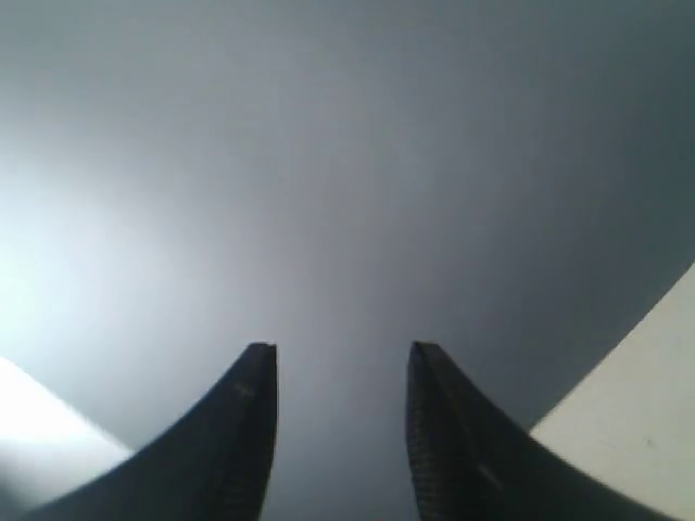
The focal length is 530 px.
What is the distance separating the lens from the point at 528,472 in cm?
7.1

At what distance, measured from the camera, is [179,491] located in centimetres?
6.4

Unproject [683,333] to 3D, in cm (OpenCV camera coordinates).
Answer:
(34.9, 9.7, 55.9)

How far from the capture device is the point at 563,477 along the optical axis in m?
0.070

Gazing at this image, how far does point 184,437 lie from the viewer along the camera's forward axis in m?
0.078

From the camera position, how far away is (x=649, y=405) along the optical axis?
1.743ft

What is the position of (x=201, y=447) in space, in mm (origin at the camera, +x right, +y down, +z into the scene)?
(-20, 29, 76)

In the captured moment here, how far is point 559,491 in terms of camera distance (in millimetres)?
66

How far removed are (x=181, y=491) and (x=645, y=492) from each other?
1.698 feet

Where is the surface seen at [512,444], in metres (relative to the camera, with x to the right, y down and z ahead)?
(0.024, 0.030, 0.078)

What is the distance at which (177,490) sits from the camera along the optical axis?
64 mm

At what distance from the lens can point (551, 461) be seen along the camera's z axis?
7.7 centimetres

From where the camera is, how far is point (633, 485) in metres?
0.478

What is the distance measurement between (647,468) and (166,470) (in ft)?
1.739
